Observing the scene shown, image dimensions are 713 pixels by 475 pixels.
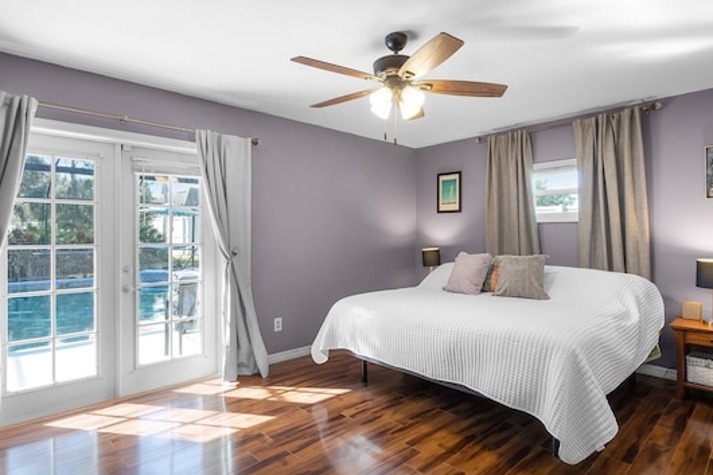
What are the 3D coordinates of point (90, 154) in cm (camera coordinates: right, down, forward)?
(-193, -61, 312)

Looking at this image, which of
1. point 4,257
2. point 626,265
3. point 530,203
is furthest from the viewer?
point 530,203

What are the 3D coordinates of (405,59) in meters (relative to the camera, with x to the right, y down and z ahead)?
(0.29, -1.02, 2.33)

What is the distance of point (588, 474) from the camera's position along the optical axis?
6.73 ft

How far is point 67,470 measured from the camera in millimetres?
2275

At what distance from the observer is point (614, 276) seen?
125 inches

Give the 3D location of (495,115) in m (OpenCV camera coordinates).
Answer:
(1.37, -1.20, 3.95)

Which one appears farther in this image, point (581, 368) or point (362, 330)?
point (362, 330)

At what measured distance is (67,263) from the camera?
3.05 meters

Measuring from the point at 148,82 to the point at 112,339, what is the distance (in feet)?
6.47

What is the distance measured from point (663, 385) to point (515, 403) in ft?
6.14

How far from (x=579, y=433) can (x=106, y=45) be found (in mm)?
3447

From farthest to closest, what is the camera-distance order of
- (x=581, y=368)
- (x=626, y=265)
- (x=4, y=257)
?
(x=626, y=265) → (x=4, y=257) → (x=581, y=368)

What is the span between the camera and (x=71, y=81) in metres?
2.93

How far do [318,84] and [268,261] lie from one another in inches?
68.1

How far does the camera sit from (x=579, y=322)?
2.42 metres

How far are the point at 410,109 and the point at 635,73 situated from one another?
1.79m

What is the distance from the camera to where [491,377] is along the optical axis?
2383 mm

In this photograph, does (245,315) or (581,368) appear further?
(245,315)

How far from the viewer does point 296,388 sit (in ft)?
11.1

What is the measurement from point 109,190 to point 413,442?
2801mm

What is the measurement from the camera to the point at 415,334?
2.82 metres

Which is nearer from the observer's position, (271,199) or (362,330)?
(362,330)
